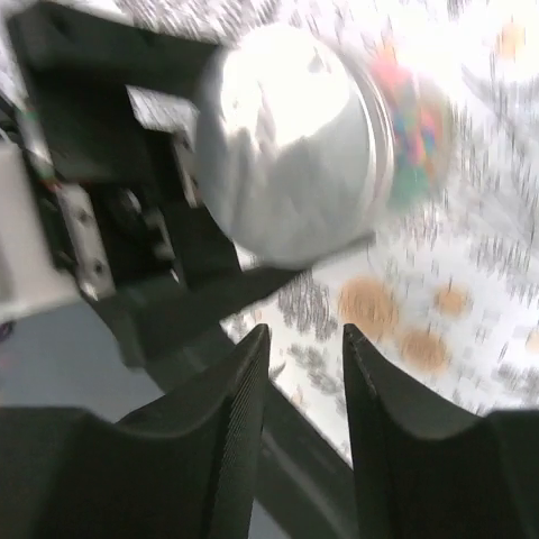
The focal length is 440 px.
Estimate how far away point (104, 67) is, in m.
0.160
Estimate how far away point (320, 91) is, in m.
0.146
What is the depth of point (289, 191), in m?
0.163
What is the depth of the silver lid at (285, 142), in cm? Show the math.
Physical size: about 8.4 cm
Endpoints: (285, 27), (285, 266)
Size in the image = 266 - 27 = 239 px
Depth = focal length * physical size / size in the image = 440 * 8.4 / 239 = 15.5 cm
